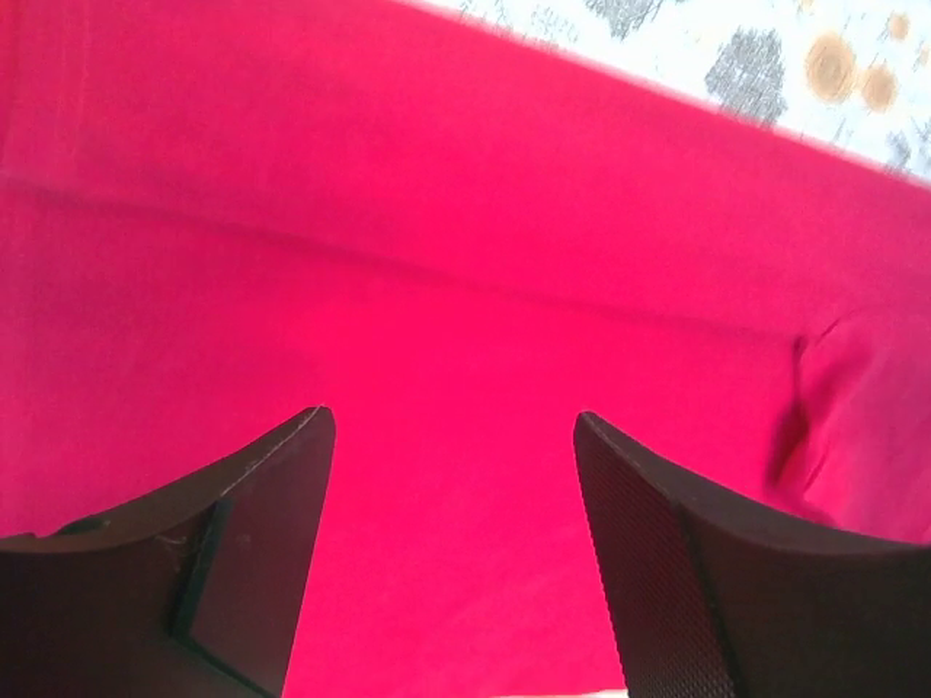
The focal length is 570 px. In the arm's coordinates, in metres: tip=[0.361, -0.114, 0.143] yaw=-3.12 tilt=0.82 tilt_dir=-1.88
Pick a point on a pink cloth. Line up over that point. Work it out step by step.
Pink cloth: at (412, 221)
Spot straight below the gripper: (365, 365)
Error right in the picture ≈ 0.021 m
Error up in the picture ≈ 0.066 m
Picture right, in the arm's axes = (cos(yaw), sin(yaw)) = (cos(-3.12), sin(-3.12)) = (-1.000, -0.022)
Picture up, in the arm's axes = (-sin(yaw), cos(yaw)) = (0.022, -1.000)
Move = error right × picture right + error up × picture up = 0.021 × (-1.000, -0.022) + 0.066 × (0.022, -1.000) = (-0.020, -0.066) m
New position = tip + move = (0.361, -0.114) + (-0.020, -0.066) = (0.341, -0.180) m
Length of the move = √((-0.020)² + (-0.066)²) = 0.069 m
Lined up to begin with (within 0.02 m)? 0.069 ≥ 0.02, so no
